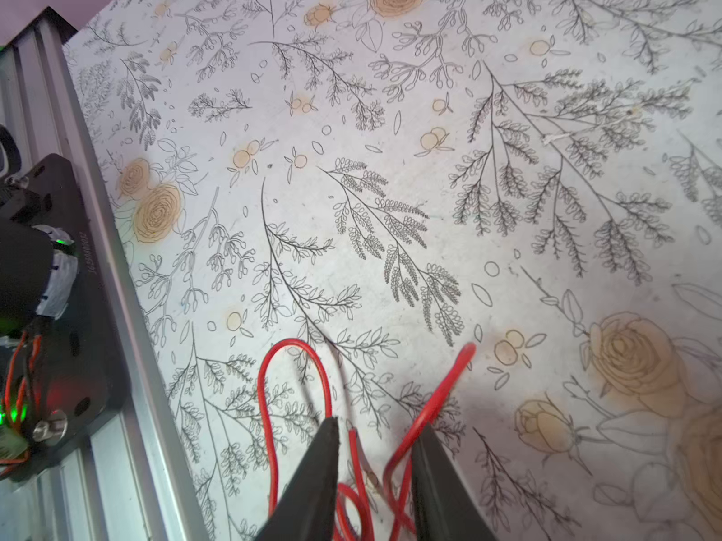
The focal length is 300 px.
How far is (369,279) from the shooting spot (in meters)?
0.143

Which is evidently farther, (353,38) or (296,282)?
(353,38)

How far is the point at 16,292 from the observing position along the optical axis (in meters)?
0.170

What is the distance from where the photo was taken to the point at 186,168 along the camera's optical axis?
0.666ft

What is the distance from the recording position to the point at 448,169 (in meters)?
0.144

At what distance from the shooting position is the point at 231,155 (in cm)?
19.3

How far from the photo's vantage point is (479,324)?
0.123 m

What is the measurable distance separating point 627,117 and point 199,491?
24.5cm

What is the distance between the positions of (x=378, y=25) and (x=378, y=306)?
16.3 cm

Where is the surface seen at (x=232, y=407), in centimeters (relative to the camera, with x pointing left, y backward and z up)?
(6.1, -14.9, -6.1)

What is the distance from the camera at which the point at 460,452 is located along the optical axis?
11.4cm

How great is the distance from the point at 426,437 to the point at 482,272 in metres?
0.071

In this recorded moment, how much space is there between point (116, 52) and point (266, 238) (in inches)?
9.83

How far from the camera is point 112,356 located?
0.562ft

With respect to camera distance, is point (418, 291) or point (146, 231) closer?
point (418, 291)

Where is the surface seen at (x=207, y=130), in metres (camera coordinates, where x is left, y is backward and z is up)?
(0.102, -0.206, 0.088)

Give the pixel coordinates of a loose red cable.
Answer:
(292, 341)

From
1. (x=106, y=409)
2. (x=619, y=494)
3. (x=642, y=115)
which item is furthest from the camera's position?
(x=106, y=409)
